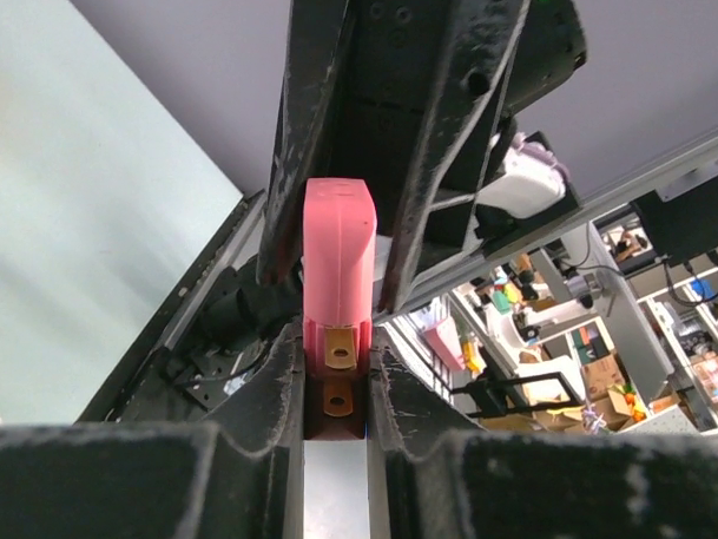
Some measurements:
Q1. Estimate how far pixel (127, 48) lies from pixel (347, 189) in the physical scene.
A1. The direct distance between pixel (347, 189) and pixel (127, 48) works out to 748 millimetres.

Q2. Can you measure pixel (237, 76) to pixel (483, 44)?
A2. The direct distance between pixel (237, 76) and pixel (483, 44) works out to 651 millimetres.

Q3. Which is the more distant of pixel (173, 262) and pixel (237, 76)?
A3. Ranking pixel (173, 262) and pixel (237, 76) by depth, the farther comes out as pixel (237, 76).

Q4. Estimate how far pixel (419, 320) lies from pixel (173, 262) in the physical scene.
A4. The segment joining pixel (173, 262) and pixel (419, 320) has a length of 646 millimetres.

